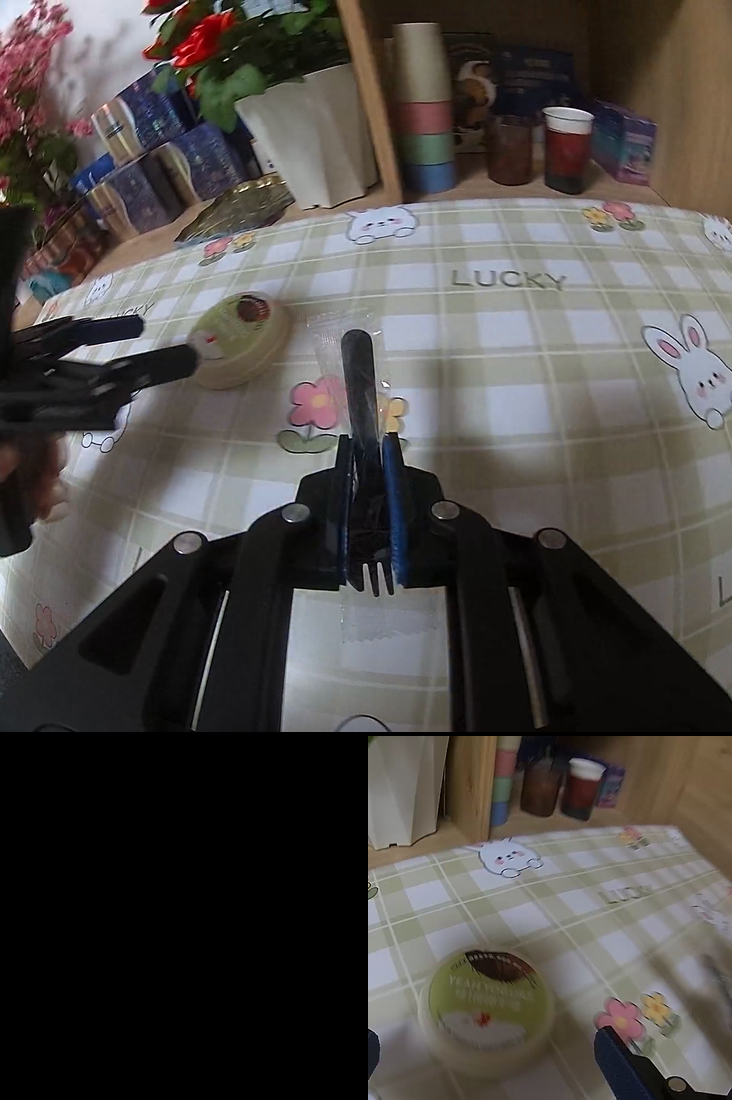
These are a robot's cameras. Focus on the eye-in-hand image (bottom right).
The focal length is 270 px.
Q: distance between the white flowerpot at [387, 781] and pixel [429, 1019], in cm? 26.2 cm
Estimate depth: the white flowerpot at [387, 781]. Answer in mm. 231 mm
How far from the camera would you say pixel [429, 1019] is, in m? 0.129 m
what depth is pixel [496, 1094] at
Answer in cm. 12.4 cm
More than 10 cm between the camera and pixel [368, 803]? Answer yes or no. Yes
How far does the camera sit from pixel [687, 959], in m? 0.256 m
